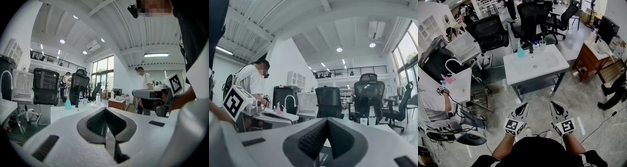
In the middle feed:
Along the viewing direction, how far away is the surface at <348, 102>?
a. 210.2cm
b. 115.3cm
b
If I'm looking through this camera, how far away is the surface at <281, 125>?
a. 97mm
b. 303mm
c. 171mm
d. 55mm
c
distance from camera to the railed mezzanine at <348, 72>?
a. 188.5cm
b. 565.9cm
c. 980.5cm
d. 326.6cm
b
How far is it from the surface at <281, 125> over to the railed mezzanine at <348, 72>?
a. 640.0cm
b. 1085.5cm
a
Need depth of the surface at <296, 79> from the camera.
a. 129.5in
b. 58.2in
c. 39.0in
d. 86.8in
a
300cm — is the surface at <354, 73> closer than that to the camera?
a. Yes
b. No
b
